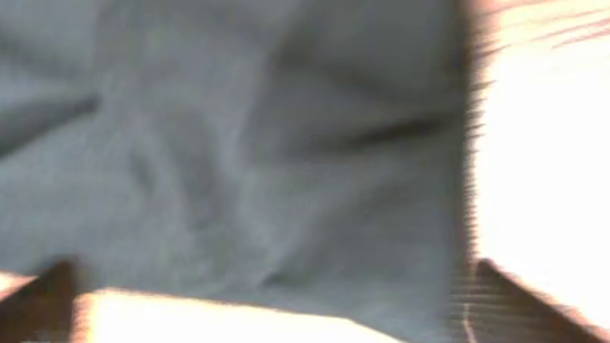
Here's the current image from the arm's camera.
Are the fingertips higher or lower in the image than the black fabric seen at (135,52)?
lower
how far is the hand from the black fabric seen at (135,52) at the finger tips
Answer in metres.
0.127 m
